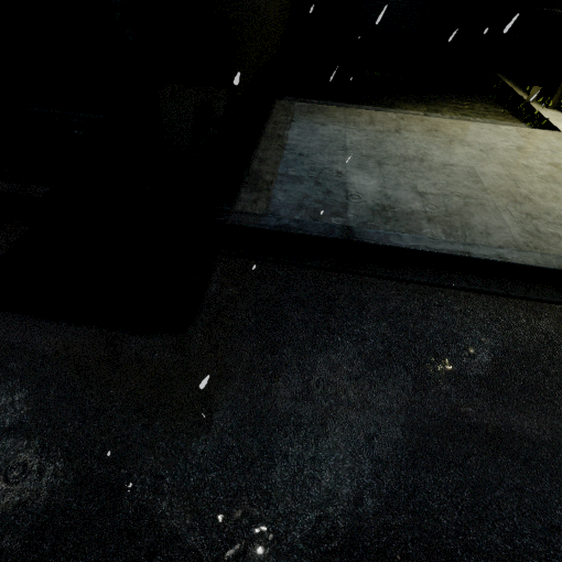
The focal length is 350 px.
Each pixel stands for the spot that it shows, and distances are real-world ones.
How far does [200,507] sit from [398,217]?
4.50 m

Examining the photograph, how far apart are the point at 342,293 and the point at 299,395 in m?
1.52

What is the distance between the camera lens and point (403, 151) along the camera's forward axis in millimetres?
7113

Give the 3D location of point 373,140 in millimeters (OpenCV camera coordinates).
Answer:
(1972, -3026, 7379)

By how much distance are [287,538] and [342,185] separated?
193 inches

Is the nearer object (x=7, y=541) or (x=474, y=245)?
(x=7, y=541)

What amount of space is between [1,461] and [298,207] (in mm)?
4445

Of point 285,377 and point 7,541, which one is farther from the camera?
point 285,377

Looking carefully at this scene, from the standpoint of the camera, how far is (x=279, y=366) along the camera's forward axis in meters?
3.85

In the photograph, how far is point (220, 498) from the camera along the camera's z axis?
300 cm

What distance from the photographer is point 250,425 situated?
3.41m

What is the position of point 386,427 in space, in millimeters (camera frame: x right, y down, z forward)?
(1002, 1373, 3514)

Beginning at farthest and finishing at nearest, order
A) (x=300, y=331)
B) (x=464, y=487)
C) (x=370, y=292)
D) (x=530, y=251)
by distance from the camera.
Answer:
(x=530, y=251) → (x=370, y=292) → (x=300, y=331) → (x=464, y=487)

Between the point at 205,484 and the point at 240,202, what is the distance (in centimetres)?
377

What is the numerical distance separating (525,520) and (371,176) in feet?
16.4

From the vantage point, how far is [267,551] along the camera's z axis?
2802 millimetres

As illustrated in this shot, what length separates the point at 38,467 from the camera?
9.92 feet

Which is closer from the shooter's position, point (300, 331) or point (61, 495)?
point (61, 495)

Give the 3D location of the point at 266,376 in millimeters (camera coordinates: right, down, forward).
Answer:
(-155, 976, 3761)

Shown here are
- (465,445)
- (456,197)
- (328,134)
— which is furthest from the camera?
(328,134)

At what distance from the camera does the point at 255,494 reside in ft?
9.98

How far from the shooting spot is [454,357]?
412cm

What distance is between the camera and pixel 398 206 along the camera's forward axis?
568 cm
